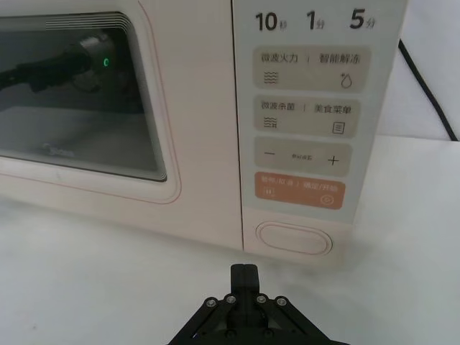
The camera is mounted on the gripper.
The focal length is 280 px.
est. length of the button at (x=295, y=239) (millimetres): 56
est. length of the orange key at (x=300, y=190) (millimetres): 59
